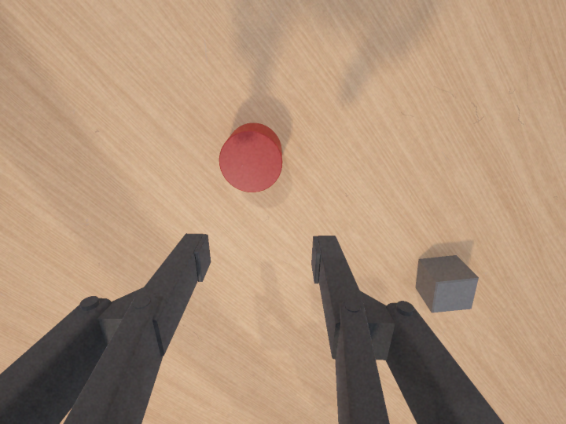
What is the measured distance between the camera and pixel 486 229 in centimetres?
24.8

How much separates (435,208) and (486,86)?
0.095 meters

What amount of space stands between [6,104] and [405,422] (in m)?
0.535

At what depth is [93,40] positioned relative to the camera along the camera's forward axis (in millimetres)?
181

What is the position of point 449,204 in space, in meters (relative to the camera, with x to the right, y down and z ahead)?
(0.139, -0.006, 0.237)

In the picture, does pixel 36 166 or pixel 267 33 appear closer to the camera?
pixel 267 33

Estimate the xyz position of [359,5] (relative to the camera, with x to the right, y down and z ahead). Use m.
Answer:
(0.048, -0.128, 0.176)

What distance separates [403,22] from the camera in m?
0.180

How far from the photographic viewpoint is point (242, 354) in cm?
31.4

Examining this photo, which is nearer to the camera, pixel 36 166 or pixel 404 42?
pixel 404 42

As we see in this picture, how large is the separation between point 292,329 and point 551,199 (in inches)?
10.25

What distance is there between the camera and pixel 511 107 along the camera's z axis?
0.203 meters

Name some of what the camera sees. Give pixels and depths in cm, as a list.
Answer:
- block (446,283): 23.0 cm
- cylinder (251,158): 18.3 cm

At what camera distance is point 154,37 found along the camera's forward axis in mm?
181

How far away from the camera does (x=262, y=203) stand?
23.4 cm

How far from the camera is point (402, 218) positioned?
9.53 inches

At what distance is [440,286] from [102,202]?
0.285 meters

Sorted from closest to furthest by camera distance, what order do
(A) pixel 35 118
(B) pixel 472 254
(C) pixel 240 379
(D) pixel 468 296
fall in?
1. (A) pixel 35 118
2. (D) pixel 468 296
3. (B) pixel 472 254
4. (C) pixel 240 379
